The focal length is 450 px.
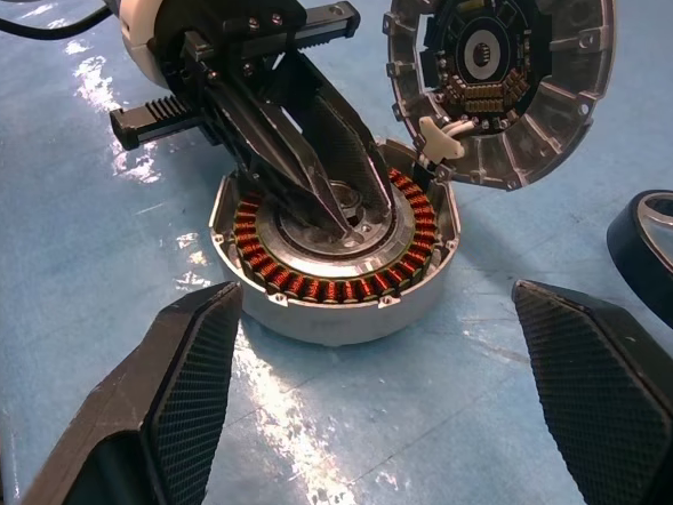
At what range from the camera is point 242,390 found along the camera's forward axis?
16.0 centimetres

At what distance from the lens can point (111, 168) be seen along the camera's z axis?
23.1cm

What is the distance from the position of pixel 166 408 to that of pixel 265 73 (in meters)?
0.145

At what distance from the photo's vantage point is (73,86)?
0.278 metres

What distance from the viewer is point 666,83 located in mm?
281

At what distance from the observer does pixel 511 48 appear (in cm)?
13.7

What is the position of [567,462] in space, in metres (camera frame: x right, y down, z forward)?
(0.042, 0.038, 0.084)

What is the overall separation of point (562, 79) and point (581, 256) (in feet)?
0.319

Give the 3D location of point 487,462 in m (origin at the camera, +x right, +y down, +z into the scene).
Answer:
(0.048, 0.066, 0.146)

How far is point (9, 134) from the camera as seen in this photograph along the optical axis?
0.250m

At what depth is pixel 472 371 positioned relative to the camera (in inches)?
6.47

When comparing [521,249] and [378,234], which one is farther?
[521,249]

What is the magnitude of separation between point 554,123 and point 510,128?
0.016m

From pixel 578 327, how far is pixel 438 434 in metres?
0.085

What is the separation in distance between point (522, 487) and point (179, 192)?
18.6 centimetres

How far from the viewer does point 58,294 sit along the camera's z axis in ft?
0.611

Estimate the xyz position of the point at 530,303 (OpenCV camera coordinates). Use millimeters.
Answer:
(41, 11, 98)

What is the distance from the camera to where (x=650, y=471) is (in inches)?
2.48

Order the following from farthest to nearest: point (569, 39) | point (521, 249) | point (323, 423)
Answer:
point (521, 249)
point (323, 423)
point (569, 39)

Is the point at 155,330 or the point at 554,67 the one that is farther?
the point at 554,67

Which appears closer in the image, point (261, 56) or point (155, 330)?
point (155, 330)

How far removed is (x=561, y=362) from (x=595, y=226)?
0.145 meters

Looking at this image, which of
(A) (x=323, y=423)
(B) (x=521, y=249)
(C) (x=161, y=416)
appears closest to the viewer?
(C) (x=161, y=416)
